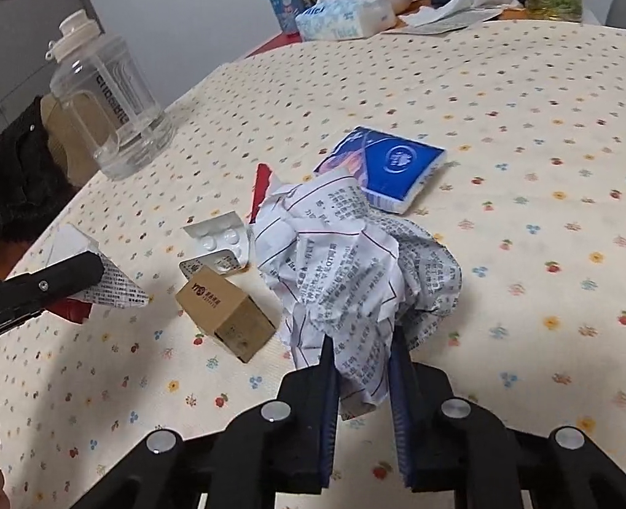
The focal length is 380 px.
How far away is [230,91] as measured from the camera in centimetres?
52.6

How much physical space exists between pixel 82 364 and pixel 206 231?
142 mm

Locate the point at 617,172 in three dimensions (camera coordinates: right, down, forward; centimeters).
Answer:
(19.2, -5.2, 17.8)

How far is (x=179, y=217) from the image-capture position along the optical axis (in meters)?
0.32

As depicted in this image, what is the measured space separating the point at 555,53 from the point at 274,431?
43.1 centimetres

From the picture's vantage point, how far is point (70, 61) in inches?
13.62

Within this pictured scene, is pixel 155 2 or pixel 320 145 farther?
pixel 155 2

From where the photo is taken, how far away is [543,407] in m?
0.12

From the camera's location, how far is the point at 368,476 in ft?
0.43

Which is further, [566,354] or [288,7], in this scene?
[288,7]

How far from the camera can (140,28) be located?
1.30 meters

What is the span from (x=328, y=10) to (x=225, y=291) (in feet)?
1.65

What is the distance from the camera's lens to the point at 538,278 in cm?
16.0

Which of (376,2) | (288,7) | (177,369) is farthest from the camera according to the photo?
(288,7)

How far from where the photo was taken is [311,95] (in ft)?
1.31

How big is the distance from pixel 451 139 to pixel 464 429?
0.23 meters

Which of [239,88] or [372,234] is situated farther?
[239,88]

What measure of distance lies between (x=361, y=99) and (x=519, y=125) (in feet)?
0.53

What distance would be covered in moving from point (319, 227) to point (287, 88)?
14.56 inches

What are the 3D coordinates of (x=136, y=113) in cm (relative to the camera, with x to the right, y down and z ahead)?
(-23.0, -17.5, 42.2)

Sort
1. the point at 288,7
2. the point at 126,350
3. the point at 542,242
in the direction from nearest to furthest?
the point at 542,242 → the point at 126,350 → the point at 288,7

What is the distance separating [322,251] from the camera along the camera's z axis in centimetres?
11.8

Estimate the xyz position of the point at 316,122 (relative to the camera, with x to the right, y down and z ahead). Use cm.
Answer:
(0.2, -12.5, 34.4)
